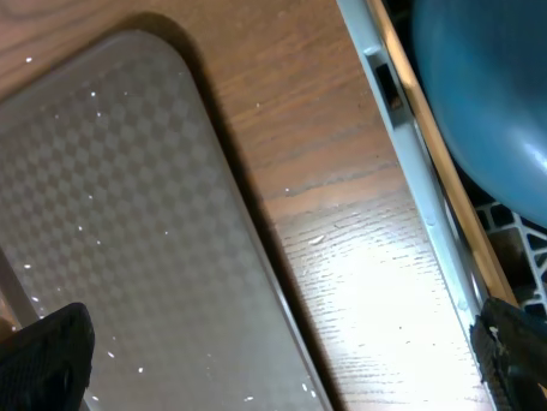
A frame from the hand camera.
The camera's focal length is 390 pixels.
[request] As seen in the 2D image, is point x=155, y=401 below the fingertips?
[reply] yes
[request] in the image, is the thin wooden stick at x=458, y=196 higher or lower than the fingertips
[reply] higher
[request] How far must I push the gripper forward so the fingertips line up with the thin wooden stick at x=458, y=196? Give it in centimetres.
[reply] 9.0 cm
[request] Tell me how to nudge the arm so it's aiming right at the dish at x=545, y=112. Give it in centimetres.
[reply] right: 9.4 cm, up: 4.0 cm
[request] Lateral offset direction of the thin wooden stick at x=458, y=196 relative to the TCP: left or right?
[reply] right
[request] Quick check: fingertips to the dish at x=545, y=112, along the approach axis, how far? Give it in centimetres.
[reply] 6.4 cm
